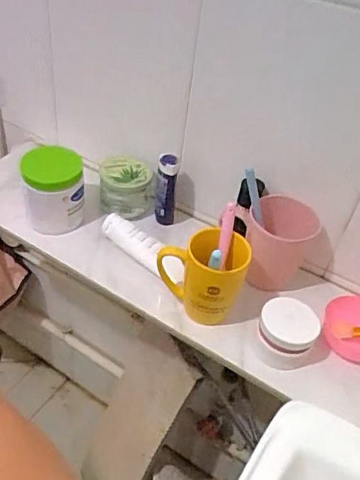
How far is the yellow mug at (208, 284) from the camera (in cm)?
59.4
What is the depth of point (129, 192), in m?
0.690
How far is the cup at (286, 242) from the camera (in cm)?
62.0
